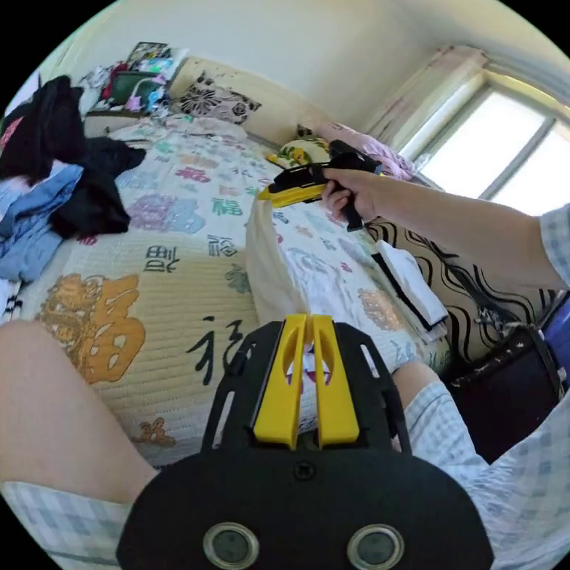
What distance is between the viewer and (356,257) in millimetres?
849

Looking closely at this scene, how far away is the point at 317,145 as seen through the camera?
1.45 m

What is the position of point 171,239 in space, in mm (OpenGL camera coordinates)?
(-254, 105, -417)

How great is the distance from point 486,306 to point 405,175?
3.947 ft

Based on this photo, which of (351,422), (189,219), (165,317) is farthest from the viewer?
(189,219)

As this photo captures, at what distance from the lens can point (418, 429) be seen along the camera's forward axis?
0.27 m

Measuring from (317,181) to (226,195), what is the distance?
1.549ft

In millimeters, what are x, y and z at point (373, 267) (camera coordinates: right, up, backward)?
(401, 87, -875)

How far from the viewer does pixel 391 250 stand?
81.7 centimetres

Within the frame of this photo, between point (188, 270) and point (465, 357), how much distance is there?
1.17 meters

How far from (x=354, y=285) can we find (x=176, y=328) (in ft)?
1.81

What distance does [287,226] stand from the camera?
70.2 centimetres

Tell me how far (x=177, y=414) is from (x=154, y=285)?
216 millimetres

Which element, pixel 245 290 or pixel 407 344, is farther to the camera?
pixel 407 344

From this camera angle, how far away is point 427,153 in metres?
1.52

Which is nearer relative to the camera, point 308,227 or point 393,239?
point 308,227

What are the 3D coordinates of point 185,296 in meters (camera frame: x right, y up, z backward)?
(-0.177, -0.017, -0.342)

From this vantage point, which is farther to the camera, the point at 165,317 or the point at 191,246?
the point at 191,246

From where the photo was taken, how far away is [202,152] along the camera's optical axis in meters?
0.96

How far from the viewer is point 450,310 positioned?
81.4 centimetres

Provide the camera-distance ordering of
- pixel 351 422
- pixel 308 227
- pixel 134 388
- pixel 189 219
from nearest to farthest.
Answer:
pixel 351 422 < pixel 134 388 < pixel 189 219 < pixel 308 227

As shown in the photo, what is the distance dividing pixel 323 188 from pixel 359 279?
467 mm

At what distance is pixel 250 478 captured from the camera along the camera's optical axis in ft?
0.13
